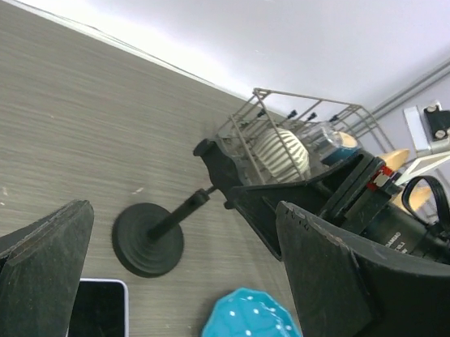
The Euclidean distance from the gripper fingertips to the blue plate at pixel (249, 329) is 40 centimeters.
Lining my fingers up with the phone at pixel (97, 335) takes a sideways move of 10 centimeters to the left.
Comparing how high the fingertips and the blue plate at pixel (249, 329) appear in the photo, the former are higher.
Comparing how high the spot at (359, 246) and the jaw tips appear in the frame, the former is lower.
